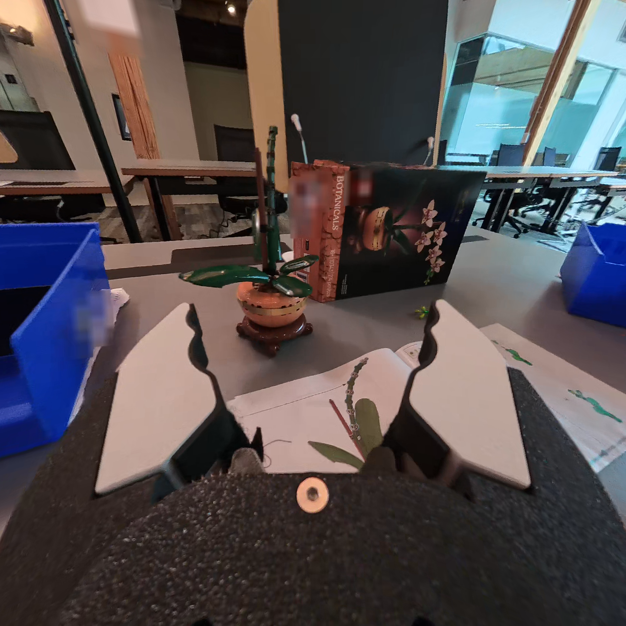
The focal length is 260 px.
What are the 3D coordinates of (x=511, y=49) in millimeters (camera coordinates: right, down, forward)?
(2951, -3920, 3901)

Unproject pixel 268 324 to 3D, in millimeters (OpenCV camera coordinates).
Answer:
(-50, 13, 296)

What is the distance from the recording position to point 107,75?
3.858 metres

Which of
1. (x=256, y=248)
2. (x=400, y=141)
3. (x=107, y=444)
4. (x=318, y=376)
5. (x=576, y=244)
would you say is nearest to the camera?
(x=107, y=444)

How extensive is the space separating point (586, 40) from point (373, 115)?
6.337m

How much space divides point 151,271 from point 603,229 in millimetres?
842

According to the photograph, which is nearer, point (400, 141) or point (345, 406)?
point (345, 406)

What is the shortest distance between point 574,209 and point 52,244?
5709 mm

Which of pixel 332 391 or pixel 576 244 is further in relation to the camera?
pixel 576 244

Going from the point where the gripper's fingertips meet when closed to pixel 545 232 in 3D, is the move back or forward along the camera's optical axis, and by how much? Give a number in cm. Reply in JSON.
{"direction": "forward", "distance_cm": 325.1}

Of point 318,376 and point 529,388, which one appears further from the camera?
point 318,376

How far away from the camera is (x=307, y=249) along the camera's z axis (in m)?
0.384

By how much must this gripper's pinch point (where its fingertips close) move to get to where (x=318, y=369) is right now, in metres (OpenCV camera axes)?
(0.006, 0.071, 0.147)

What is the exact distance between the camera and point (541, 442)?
0.201 feet

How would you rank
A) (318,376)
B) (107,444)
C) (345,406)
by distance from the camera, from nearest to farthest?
(107,444), (345,406), (318,376)

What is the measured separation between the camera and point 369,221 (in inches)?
14.54

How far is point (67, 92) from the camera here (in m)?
4.258

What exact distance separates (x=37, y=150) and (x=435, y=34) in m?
2.798

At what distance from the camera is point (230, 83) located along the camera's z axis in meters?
4.708

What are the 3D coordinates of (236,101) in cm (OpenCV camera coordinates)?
(-141.8, -389.8, 485.0)

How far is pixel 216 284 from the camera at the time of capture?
0.235 meters

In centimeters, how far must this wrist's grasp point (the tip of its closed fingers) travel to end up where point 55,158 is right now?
293.2

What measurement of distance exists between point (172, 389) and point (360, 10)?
0.553m

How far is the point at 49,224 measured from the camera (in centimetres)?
34.0

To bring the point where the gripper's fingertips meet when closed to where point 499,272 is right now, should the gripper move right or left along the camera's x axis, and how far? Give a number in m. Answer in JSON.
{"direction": "right", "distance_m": 0.397}

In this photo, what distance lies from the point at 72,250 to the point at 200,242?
287mm

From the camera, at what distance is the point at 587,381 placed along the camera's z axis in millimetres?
296
